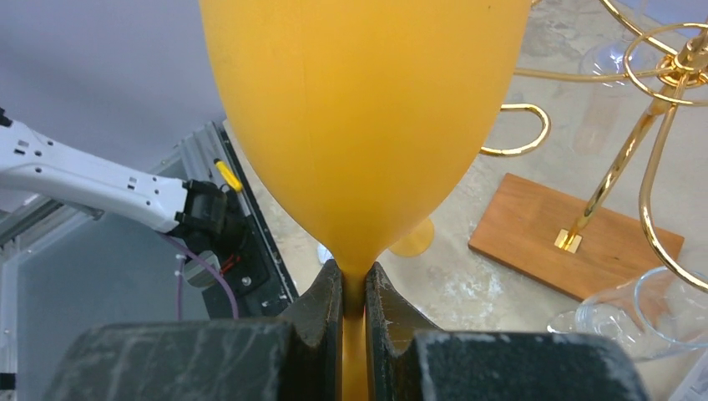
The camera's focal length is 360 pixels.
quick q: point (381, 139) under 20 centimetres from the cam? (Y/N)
Y
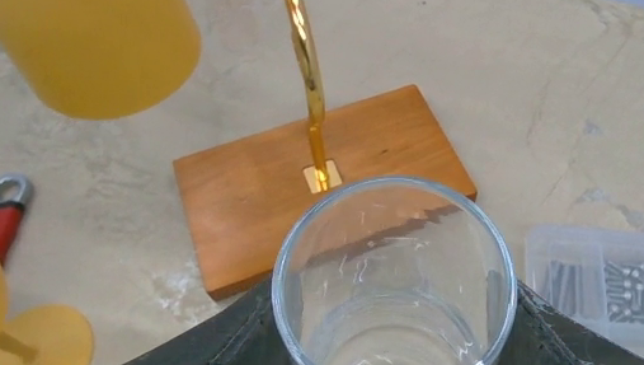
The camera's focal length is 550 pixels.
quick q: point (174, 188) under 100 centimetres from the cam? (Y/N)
Y
